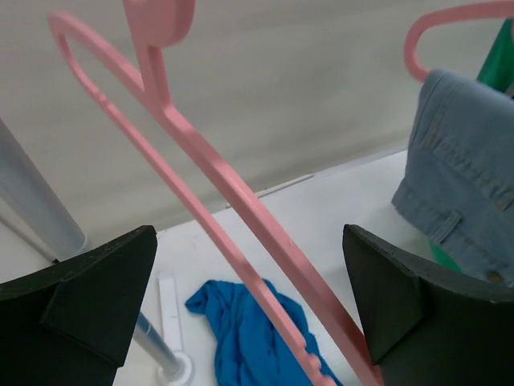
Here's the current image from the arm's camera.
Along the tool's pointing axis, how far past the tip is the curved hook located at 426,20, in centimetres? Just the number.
32.3
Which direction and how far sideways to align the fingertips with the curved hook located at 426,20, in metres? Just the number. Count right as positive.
0.210
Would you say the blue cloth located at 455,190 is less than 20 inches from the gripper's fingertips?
yep
